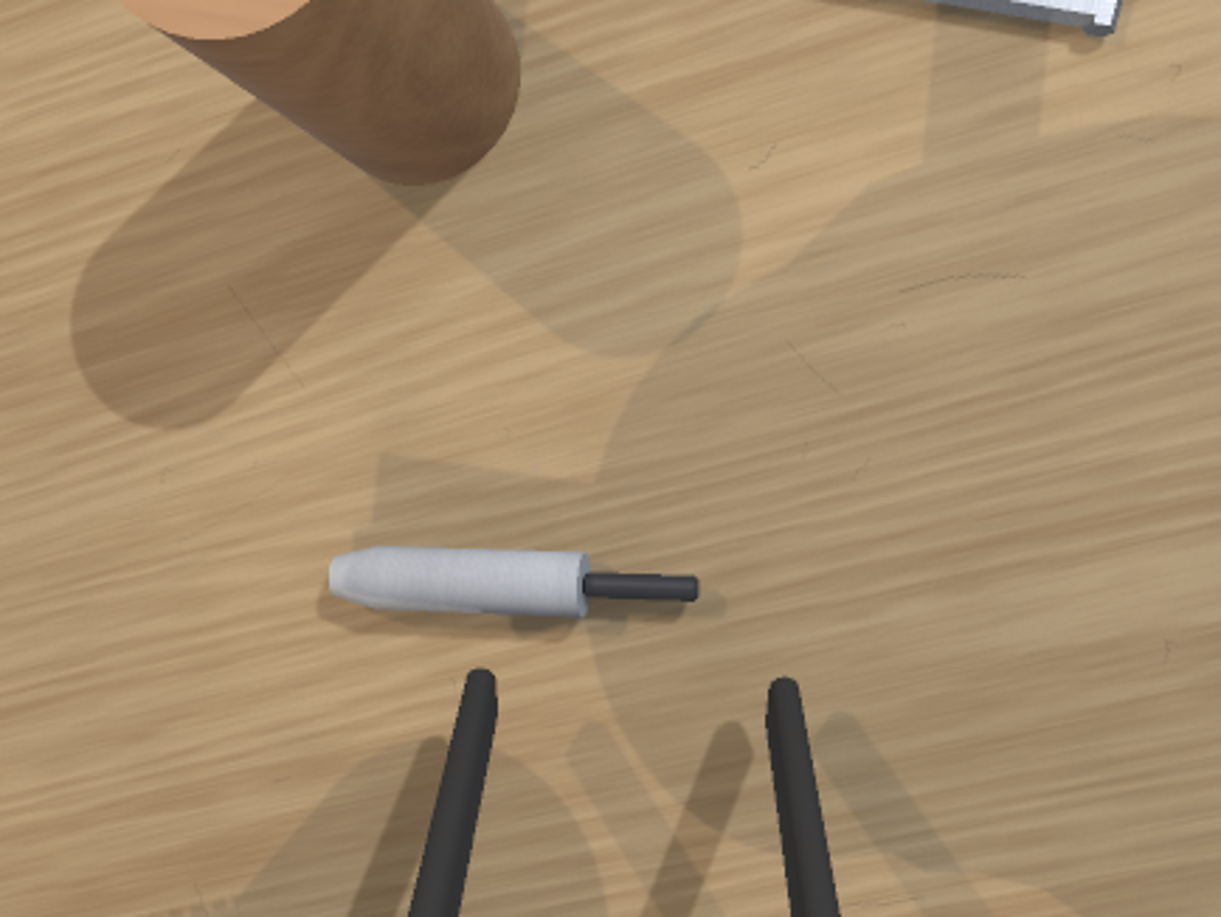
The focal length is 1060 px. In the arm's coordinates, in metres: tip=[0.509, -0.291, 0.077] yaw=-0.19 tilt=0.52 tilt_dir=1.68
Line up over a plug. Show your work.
Plug: at (490, 580)
Where the gripper would land: (648, 678)
Offset right in the picture ≈ -0.023 m
Offset up in the picture ≈ 0.016 m
Picture right, in the arm's axes = (cos(yaw), sin(yaw)) = (cos(-0.19), sin(-0.19)) = (0.982, -0.189)
Picture up, in the arm's axes = (-sin(yaw), cos(yaw)) = (0.189, 0.982)
Move = offset right · picture right + offset up · picture up = -0.023 · (0.982, -0.189) + 0.016 · (0.189, 0.982) = (-0.020, 0.020) m
Goal = tip + move = (0.509, -0.291) + (-0.020, 0.020) = (0.489, -0.271) m
Distance to move = √((-0.020)² + 0.020²) = 0.028 m
Lined up already (within 0.02 m)? 0.028 ≥ 0.02, so no
